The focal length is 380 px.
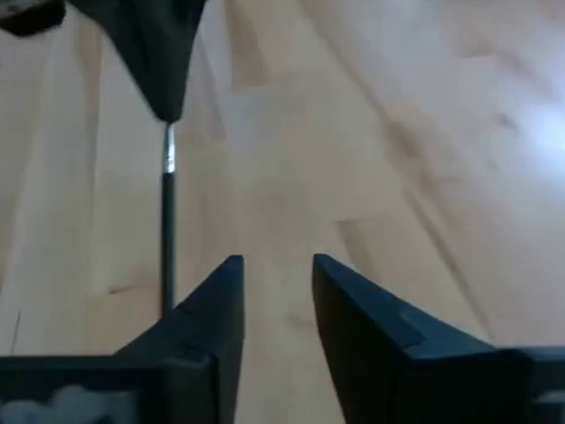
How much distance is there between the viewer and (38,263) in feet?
0.635

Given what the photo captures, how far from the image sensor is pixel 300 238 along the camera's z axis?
0.201 metres

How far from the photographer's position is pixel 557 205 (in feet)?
0.691

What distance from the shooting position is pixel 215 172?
22.9 centimetres

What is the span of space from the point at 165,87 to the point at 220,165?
0.237 ft

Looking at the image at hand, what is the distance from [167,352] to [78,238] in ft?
0.572

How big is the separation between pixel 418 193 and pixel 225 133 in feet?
0.404

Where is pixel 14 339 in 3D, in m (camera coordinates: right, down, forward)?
(-0.127, 0.061, 0.170)

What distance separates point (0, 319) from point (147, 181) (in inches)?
4.09

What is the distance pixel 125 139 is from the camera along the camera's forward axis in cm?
24.8

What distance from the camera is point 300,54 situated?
0.298 m

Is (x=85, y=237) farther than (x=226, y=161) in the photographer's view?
No

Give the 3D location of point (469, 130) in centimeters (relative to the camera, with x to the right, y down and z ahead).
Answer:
(11.4, -5.0, 24.5)

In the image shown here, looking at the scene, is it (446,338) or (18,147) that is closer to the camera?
(446,338)

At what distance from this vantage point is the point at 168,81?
16.7cm

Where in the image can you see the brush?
(168, 200)

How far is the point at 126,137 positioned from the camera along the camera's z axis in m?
0.250
